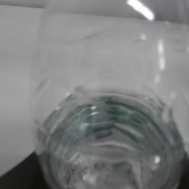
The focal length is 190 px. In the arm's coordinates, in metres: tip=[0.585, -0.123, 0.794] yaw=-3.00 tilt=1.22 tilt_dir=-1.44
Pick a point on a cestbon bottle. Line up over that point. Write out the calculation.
Cestbon bottle: at (115, 98)
Going straight down, the gripper lands at: (105, 185)
Error right in the image ≈ 0.013 m
Error up in the image ≈ 0.099 m
Image right, in the arm's axes = (cos(yaw), sin(yaw)) = (cos(-3.00), sin(-3.00)) = (-0.990, -0.141)
Image up, in the arm's axes = (-sin(yaw), cos(yaw)) = (0.141, -0.990)
Move = error right × image right + error up × image up = 0.013 × (-0.990, -0.141) + 0.099 × (0.141, -0.990) = (0.001, -0.100) m
New position = tip + move = (0.585, -0.123) + (0.001, -0.100) = (0.586, -0.223) m
Length of the move = √(0.001² + (-0.100)²) = 0.100 m
Lined up to begin with (within 0.02 m)? 0.100 ≥ 0.02, so no
